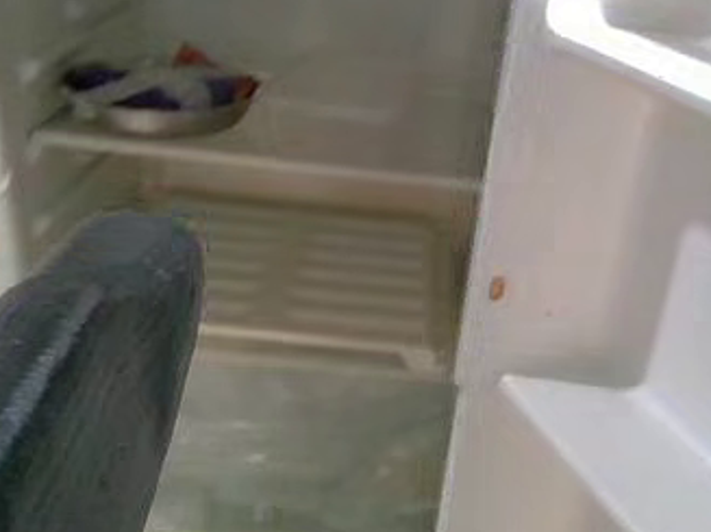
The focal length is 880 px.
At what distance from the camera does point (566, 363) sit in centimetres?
48.2

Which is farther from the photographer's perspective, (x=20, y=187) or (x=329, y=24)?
(x=329, y=24)

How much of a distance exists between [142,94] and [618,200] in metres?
0.40

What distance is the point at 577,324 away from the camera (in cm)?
47.4

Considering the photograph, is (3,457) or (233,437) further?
(233,437)

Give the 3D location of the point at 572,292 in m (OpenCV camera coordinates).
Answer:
(0.117, 0.014, 0.466)

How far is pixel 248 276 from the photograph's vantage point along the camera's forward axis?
807mm

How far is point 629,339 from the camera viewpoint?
18.44 inches

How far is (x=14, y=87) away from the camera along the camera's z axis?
636 millimetres

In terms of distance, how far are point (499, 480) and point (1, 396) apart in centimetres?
48.8

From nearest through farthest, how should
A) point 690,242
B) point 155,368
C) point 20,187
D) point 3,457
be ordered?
point 3,457 → point 155,368 → point 690,242 → point 20,187

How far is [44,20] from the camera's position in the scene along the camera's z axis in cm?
66.6

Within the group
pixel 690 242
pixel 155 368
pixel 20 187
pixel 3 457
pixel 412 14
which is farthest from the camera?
pixel 412 14

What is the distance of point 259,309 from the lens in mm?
760

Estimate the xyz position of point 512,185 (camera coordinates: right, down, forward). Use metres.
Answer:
(0.080, -0.041, 0.442)

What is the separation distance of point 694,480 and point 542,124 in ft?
0.61

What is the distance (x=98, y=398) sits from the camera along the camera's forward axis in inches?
2.86

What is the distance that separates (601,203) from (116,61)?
50.3 cm

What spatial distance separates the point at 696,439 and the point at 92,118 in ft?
1.59

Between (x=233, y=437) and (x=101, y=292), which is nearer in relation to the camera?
(x=101, y=292)

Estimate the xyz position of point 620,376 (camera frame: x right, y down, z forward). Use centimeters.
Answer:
(14.5, 6.1, 47.5)

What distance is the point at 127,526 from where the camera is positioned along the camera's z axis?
83mm

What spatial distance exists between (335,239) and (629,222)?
0.46 m
